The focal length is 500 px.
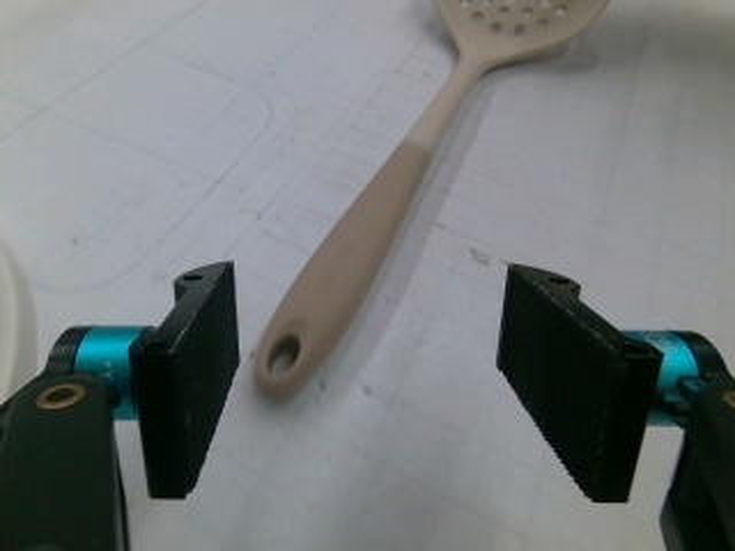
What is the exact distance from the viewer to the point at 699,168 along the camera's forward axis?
0.826ft

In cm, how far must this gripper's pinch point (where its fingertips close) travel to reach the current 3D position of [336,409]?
5.5

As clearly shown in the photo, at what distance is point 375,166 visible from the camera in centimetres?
22.6

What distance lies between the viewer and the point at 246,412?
0.151 metres

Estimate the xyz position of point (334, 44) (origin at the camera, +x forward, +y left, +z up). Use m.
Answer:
(0.285, 0.020, 0.133)

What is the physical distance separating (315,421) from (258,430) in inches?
0.69

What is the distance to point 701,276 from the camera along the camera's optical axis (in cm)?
20.9

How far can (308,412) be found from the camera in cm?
15.4

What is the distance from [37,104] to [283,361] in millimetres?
186

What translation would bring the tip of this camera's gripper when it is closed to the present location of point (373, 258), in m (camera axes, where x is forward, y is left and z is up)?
(0.065, -0.003, 0.014)

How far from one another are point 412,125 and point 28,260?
178 millimetres

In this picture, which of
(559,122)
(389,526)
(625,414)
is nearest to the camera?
(625,414)

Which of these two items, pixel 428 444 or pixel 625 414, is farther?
pixel 428 444

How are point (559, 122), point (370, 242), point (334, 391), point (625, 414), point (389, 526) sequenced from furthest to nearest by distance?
1. point (559, 122)
2. point (370, 242)
3. point (334, 391)
4. point (389, 526)
5. point (625, 414)

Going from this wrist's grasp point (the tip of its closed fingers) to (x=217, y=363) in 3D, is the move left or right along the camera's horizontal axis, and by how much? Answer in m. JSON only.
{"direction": "left", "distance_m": 0.027}

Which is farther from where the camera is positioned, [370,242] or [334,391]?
[370,242]

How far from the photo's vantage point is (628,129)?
10.46 inches

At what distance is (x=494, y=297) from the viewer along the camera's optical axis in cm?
19.0

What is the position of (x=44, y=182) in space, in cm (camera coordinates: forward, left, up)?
(19.7, 13.5, 3.9)

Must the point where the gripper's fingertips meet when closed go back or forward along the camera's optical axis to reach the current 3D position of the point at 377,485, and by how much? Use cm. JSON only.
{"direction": "forward", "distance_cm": 3.0}

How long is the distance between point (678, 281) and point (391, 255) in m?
0.113

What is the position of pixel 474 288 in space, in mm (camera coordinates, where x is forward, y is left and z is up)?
(191, -39, -5)

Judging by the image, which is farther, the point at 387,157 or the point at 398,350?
the point at 387,157

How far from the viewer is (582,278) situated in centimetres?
20.1

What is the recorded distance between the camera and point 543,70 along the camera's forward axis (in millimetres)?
292

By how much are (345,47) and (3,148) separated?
0.184 m

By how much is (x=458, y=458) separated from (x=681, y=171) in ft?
0.615
